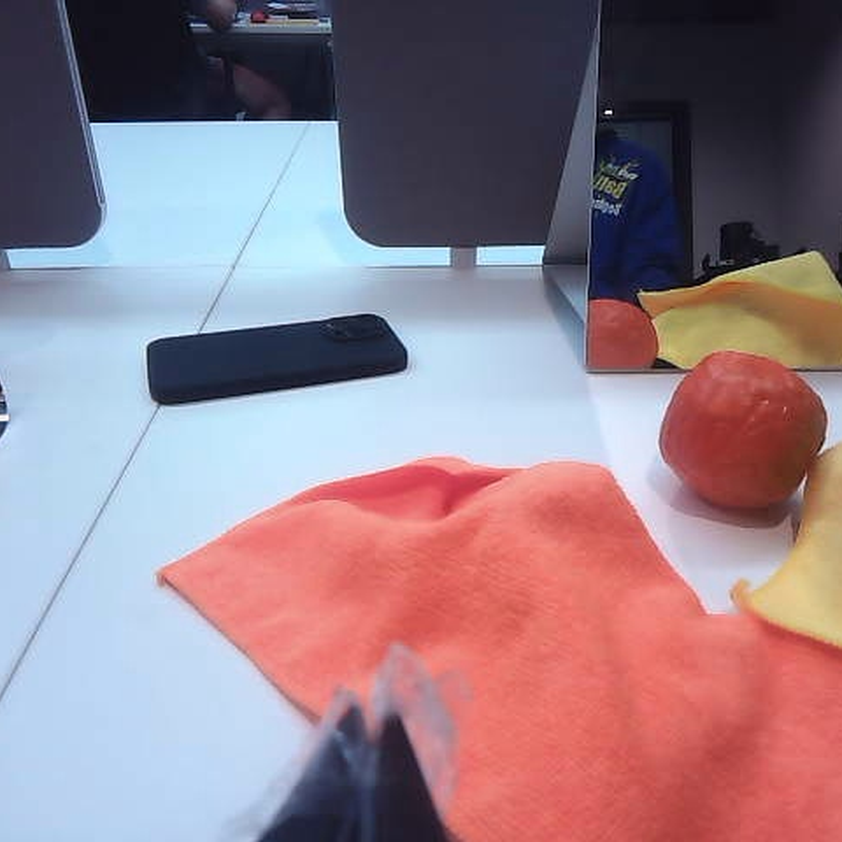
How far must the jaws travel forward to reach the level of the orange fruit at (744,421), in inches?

The forward offset of the orange fruit at (744,421) from the gripper's fingertips along the tool axis is 9.5 inches.

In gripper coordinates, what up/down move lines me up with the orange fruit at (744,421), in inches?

The TCP, moving up or down in the tool frame to center on the orange fruit at (744,421), needs to go 3.5 inches down.

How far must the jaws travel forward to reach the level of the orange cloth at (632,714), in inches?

The forward offset of the orange cloth at (632,714) from the gripper's fingertips along the tool axis is 4.0 inches.

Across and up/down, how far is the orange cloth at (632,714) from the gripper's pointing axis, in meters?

The alignment correction needed for the orange cloth at (632,714) in the gripper's own frame is 0.063 meters to the right and 0.111 meters down.

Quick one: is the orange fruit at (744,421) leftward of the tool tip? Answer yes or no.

No.

